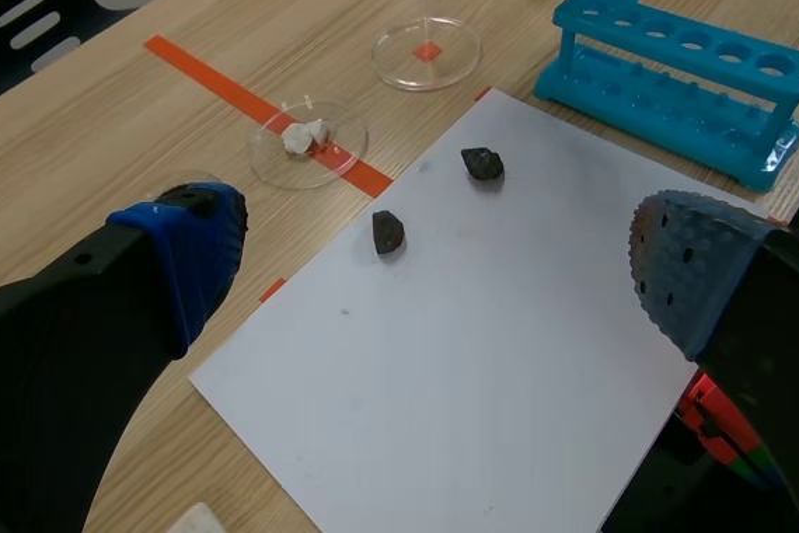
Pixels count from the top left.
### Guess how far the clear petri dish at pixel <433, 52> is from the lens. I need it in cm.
46.8 cm.

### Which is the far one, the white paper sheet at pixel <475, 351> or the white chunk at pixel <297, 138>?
The white chunk.

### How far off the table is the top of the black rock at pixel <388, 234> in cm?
1.5 cm.

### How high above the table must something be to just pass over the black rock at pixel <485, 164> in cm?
1.7 cm.

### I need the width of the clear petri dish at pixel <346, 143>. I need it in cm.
8.9 cm.

